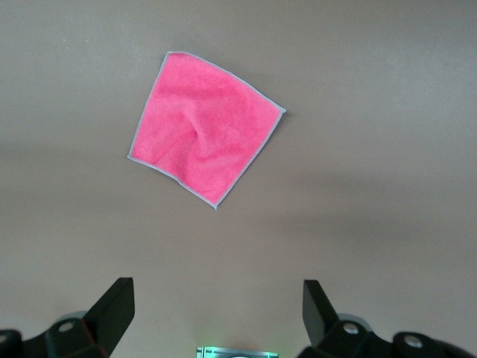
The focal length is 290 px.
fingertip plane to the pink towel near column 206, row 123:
0.390 meters.
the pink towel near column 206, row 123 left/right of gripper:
Left.
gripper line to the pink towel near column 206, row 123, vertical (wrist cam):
Up by 0.121 meters.
